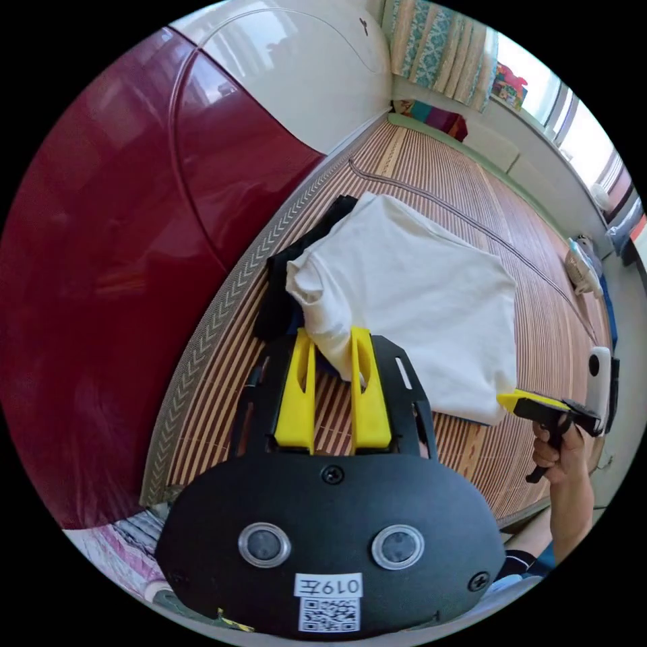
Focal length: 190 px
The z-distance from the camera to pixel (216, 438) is 179 millimetres.
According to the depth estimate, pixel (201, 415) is 177 millimetres from the camera.
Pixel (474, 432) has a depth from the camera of 233 millimetres.
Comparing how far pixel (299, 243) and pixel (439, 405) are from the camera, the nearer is pixel (439, 405).
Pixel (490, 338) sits 213 millimetres from the camera.
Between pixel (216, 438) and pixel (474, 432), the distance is 389 millimetres.
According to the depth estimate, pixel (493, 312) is 226 millimetres from the camera.
